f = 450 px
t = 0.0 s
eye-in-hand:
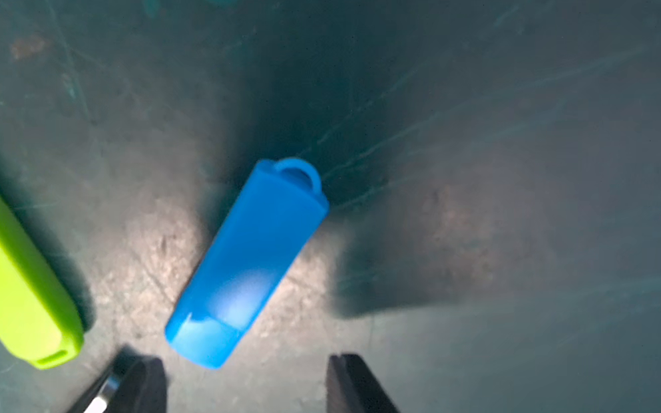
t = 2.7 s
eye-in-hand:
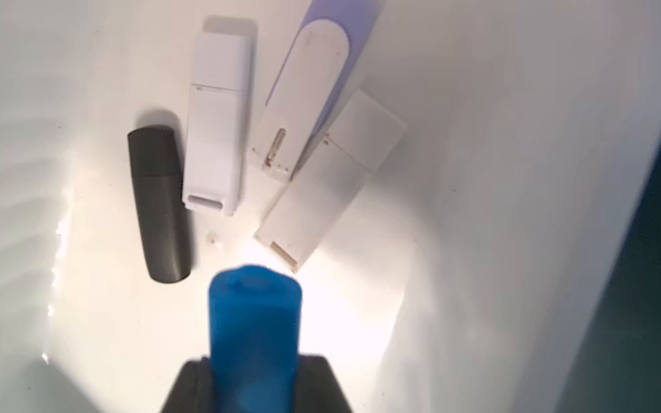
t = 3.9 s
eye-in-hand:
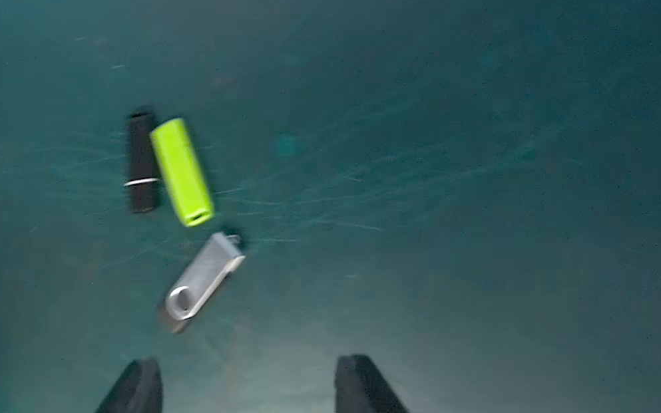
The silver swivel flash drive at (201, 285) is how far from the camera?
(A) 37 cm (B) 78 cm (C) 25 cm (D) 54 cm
C

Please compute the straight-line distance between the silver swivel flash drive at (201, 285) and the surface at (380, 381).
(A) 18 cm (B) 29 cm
A

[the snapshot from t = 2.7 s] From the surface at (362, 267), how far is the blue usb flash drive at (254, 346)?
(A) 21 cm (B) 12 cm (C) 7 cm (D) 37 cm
C

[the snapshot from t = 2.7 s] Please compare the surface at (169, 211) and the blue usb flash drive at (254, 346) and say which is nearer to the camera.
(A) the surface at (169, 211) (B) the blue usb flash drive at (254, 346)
B

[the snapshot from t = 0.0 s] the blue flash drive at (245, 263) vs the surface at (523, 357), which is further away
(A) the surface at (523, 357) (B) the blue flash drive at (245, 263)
A

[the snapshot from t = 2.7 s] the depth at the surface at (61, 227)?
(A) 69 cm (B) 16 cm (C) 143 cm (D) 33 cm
B

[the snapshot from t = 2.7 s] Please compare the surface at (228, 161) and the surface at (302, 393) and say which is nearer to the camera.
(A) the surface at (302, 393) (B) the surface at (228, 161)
A

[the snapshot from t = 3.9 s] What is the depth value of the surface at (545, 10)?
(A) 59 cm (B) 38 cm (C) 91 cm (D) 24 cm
D

